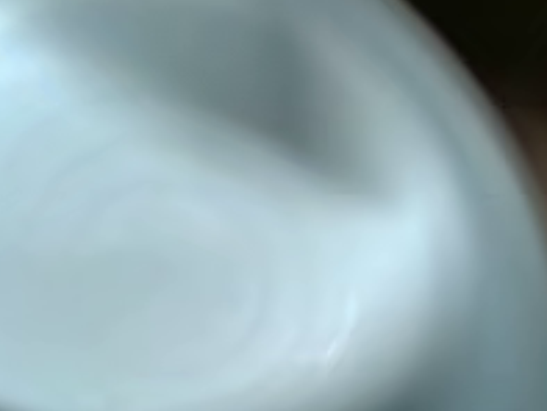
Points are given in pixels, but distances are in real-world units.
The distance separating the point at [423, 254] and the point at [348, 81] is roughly 3 cm.
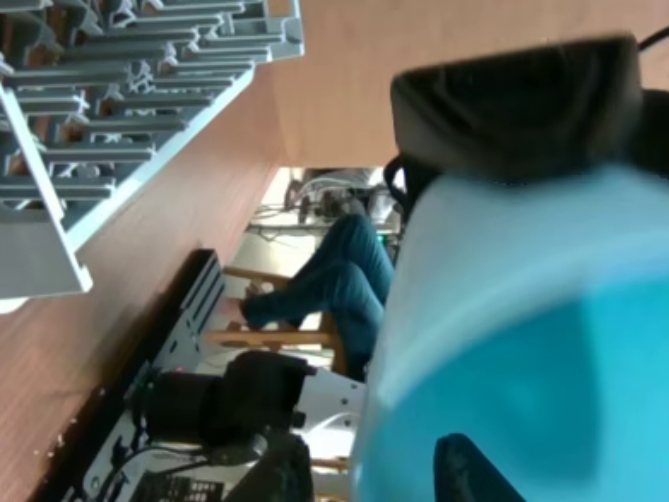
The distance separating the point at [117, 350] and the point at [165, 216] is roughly 14 cm.
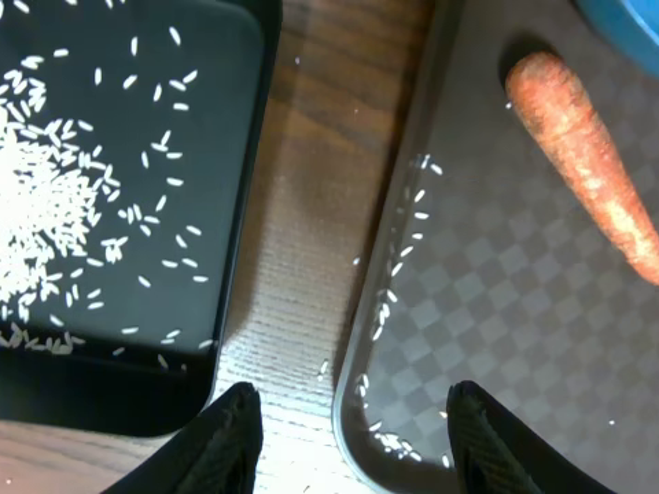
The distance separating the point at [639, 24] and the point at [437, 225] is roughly 11 cm.
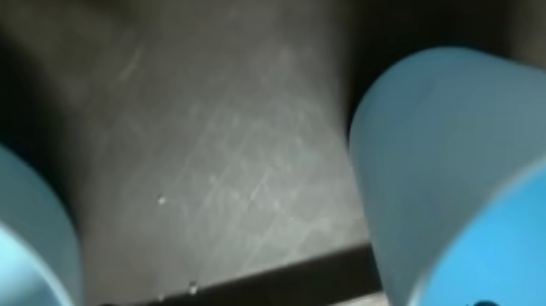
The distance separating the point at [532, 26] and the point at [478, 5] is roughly 2 cm.
